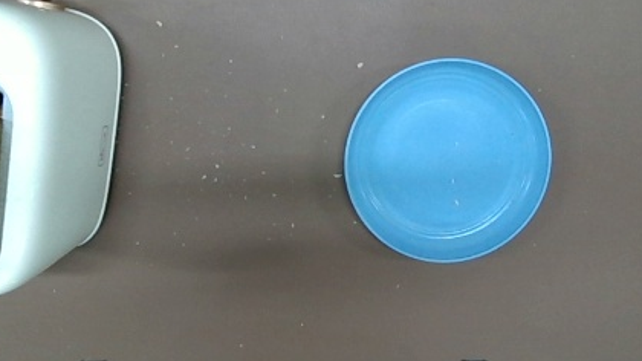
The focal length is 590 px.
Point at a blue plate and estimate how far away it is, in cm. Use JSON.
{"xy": [447, 156], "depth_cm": 58.4}
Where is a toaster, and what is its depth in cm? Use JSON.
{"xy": [14, 133], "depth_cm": 41.8}
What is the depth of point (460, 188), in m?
0.588
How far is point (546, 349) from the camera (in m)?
0.622
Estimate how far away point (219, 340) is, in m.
0.618
